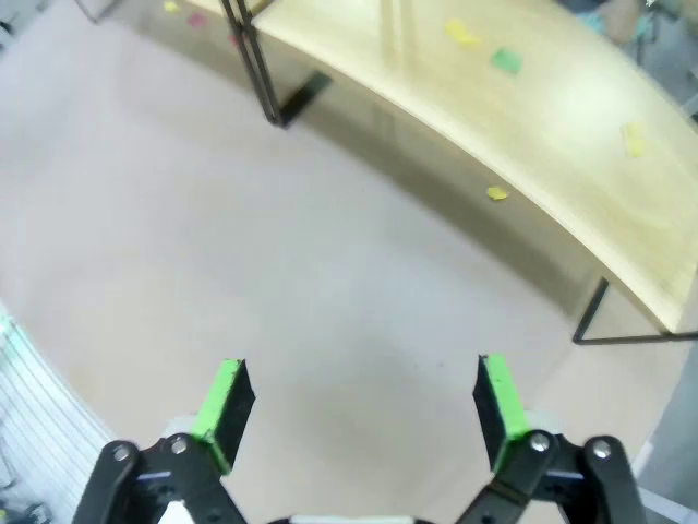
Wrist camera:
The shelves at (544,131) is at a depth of 23.8 cm.
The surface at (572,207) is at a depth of 23.1 cm.
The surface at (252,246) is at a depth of 39.2 cm.
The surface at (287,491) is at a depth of 35.5 cm.
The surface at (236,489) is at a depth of 35.6 cm.
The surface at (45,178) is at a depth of 40.7 cm.
